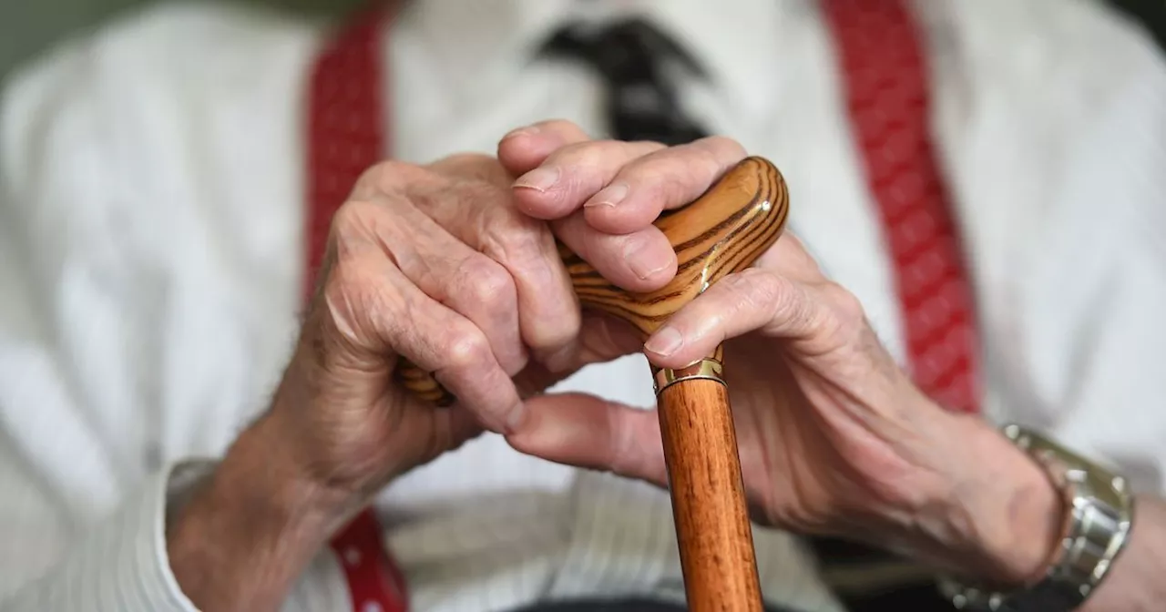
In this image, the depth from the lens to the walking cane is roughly 48 cm.
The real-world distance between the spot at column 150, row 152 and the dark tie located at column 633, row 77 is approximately 23 cm.
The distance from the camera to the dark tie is 76 cm.
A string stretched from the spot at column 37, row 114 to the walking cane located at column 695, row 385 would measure 45 cm.
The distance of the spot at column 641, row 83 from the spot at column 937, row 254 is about 16 cm.
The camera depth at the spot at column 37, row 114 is 79 cm.
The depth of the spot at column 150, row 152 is 77 cm.
